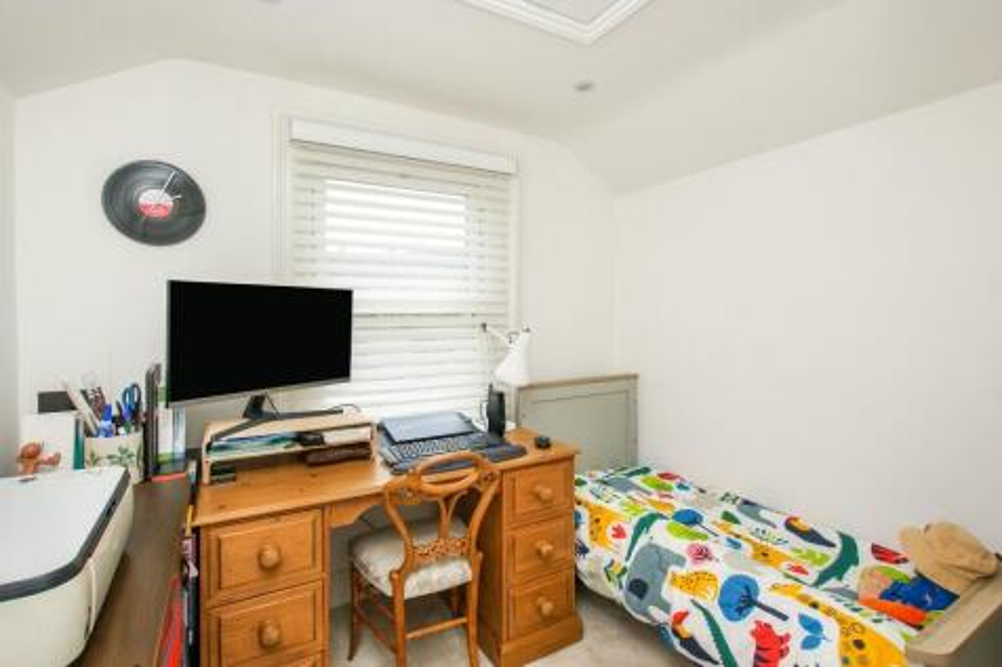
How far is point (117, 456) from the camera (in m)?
1.305
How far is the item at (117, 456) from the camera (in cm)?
136.0
